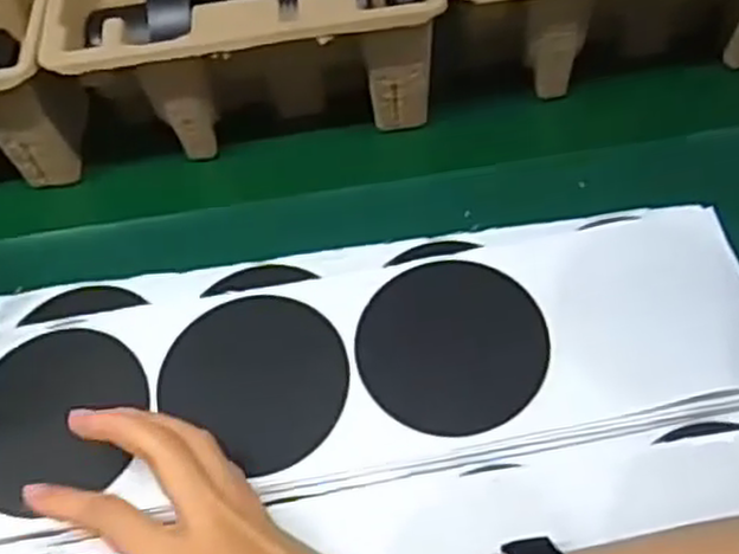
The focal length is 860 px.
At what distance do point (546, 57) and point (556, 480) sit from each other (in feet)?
0.845

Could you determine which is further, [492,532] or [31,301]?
[31,301]

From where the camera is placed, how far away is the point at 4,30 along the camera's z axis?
52.8 cm

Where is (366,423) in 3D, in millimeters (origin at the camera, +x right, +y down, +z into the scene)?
(-2, 70, 419)

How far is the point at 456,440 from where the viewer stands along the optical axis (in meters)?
0.414

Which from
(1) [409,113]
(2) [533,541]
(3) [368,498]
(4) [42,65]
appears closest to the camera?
(2) [533,541]

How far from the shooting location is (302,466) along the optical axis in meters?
0.411

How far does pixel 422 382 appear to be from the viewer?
0.428 m

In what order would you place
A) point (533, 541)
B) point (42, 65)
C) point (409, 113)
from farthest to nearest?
point (409, 113) → point (42, 65) → point (533, 541)

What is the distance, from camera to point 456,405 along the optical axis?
42.1cm

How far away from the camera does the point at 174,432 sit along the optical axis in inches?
14.67

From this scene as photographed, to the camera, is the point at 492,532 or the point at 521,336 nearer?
the point at 492,532

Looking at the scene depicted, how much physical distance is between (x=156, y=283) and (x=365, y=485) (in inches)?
6.92

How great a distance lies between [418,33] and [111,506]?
29.4 centimetres

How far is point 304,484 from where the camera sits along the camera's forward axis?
0.407 metres

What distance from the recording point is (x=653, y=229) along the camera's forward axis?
46.3 centimetres

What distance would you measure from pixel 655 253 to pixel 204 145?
0.281 m

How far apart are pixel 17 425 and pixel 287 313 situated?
146mm

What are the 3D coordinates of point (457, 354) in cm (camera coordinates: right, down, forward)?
(4.4, 3.8, 43.4)

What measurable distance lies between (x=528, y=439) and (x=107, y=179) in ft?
1.064

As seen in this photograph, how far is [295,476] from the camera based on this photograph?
16.10 inches

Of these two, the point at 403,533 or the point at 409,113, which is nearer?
the point at 403,533

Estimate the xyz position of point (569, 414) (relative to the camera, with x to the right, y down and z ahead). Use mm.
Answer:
(94, 64, 412)
